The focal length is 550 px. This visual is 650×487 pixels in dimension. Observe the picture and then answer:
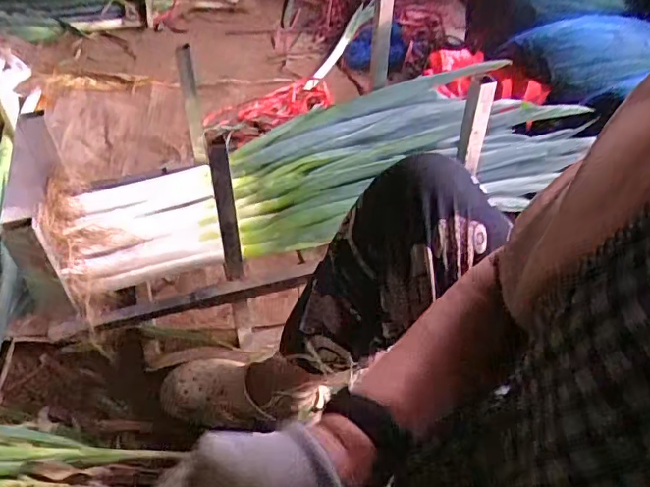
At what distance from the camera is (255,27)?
181.0 cm

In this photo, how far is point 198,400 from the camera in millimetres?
833

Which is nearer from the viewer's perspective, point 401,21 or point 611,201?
point 611,201

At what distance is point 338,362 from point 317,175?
1.038 ft

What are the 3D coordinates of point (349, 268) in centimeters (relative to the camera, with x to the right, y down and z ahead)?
(2.9, 3.0, 66.1)

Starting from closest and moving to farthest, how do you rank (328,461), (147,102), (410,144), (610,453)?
(610,453) → (328,461) → (410,144) → (147,102)

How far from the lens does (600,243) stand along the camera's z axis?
0.914 ft

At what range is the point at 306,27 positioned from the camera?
1.805 metres

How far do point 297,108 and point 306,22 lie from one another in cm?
46.6

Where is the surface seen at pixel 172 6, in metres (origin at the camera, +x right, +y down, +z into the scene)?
(-0.462, -0.717, 1.650)

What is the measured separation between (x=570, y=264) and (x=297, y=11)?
1.655m

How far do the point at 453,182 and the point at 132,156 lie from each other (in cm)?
93.6

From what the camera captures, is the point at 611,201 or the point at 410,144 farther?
the point at 410,144

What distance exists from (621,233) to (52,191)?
854mm

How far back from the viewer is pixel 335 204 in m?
0.837

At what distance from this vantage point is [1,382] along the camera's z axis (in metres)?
0.920

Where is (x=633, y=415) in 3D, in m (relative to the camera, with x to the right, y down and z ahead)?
(0.135, 0.075, 0.238)

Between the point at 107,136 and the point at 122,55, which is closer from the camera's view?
the point at 107,136

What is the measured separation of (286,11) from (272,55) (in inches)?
8.70

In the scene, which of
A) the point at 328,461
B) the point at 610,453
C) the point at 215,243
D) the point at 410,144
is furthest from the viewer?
the point at 410,144

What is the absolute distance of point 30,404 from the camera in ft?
2.986

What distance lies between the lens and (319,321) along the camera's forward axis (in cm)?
72.7

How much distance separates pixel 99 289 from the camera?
0.789 meters
